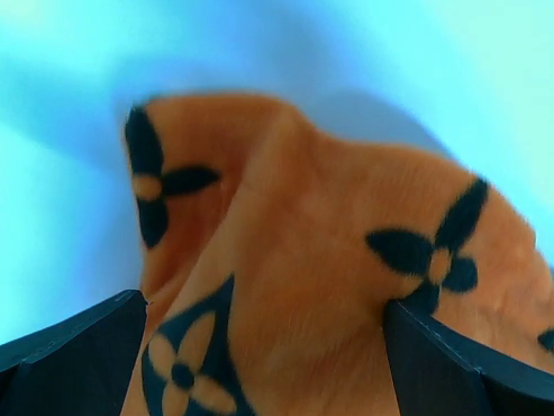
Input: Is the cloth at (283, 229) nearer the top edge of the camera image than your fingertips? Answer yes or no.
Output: Yes.
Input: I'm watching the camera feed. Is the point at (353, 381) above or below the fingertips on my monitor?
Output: In the image, the point at (353, 381) is below the fingertips.
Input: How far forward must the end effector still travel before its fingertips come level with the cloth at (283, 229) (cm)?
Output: 1.5 cm in the pointing direction.
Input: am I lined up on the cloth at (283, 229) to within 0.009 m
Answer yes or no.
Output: No
